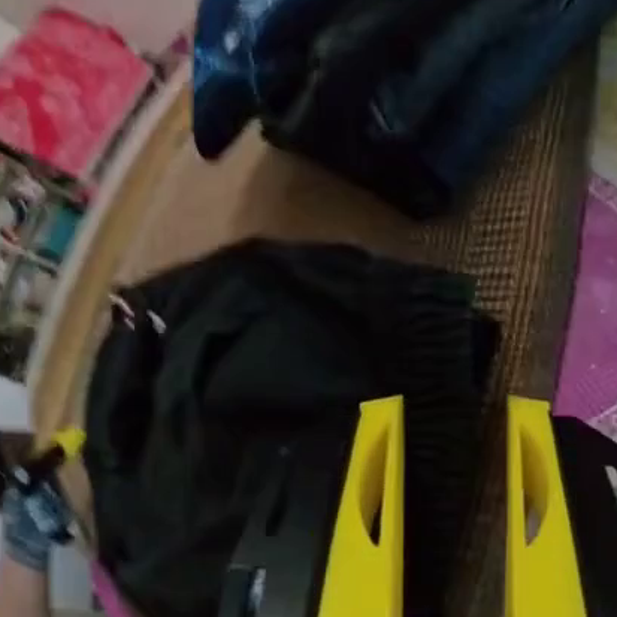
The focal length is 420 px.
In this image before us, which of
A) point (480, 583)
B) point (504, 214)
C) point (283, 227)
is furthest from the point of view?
point (283, 227)

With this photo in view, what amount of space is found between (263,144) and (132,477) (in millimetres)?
447

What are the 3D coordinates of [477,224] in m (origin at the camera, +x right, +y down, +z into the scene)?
(0.098, -0.054, 0.243)

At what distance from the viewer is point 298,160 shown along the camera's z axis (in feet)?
1.56

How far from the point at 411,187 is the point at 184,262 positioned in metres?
0.40

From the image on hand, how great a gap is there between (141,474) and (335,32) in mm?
431

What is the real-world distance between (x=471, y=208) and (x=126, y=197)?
138.5cm

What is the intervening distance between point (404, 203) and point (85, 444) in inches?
25.04

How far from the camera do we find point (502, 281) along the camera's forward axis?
0.704ft

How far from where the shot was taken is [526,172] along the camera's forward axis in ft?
0.77

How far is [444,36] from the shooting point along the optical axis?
8.76 inches

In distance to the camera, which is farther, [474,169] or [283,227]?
[283,227]

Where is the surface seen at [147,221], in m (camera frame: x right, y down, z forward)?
(-0.358, -0.194, 0.935)

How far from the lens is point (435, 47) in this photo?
22.3cm

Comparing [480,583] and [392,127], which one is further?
[392,127]

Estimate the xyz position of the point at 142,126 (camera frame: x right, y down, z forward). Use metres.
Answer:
(-1.029, -1.077, 2.438)

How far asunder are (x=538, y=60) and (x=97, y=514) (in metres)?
0.68

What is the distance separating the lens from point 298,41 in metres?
0.28

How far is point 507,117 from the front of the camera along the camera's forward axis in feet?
0.78

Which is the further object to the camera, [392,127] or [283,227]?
[283,227]

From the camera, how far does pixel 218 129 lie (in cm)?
37.2

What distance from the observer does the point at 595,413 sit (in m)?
0.15

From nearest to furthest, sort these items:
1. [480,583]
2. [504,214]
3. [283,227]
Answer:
[480,583], [504,214], [283,227]
